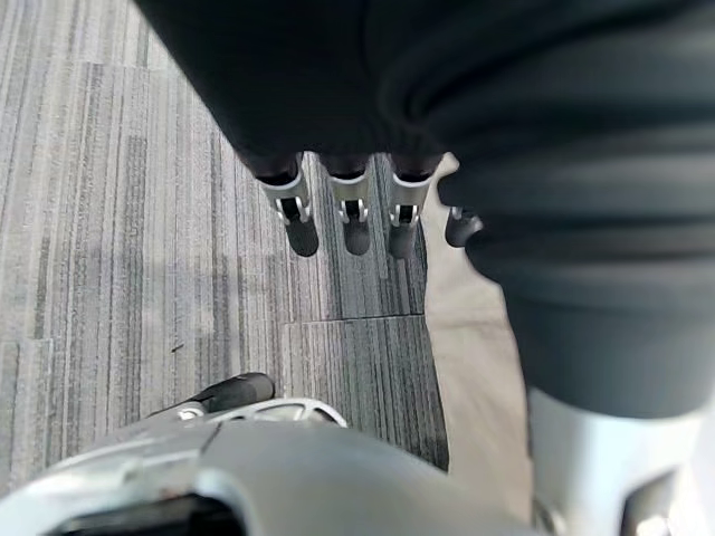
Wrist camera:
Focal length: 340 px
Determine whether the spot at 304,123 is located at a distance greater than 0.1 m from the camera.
No
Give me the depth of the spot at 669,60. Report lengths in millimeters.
41 mm
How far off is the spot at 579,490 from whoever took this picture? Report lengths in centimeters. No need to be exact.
7 cm
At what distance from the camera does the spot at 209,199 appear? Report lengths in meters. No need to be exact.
0.56 m
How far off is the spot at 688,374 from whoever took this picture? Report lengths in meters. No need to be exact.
0.06 m
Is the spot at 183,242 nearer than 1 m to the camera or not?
Yes
